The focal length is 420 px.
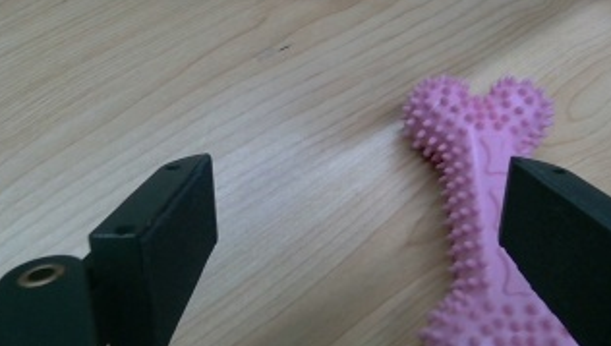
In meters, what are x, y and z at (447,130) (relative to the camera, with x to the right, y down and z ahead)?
(0.054, -0.016, 0.158)

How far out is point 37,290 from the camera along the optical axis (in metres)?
0.063

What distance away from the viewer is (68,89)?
0.192 metres

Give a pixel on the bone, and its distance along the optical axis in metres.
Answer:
(474, 215), 0.142 metres

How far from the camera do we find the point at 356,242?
0.538 feet

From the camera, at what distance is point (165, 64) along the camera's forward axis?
0.198 m

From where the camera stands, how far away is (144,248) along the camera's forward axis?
6.8cm

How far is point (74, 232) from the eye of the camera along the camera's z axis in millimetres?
166

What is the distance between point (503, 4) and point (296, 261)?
6.70 inches

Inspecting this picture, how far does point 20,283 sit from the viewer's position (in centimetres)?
6.4

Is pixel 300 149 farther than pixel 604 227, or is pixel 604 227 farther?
pixel 300 149

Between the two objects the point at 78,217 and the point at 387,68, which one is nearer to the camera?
the point at 78,217

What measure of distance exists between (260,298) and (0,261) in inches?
3.89

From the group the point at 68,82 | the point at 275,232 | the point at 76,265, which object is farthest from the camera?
the point at 68,82

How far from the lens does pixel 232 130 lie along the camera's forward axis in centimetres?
18.4

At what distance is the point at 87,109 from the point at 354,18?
133 millimetres

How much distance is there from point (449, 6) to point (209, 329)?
18.9cm

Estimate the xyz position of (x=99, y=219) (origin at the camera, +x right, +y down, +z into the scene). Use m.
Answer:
(-0.081, 0.018, 0.169)
